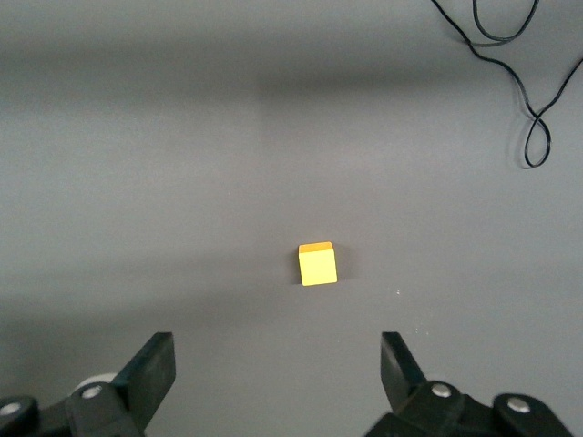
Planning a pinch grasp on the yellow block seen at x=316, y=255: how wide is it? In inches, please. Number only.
2.0
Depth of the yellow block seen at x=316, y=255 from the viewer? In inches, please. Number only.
19.8
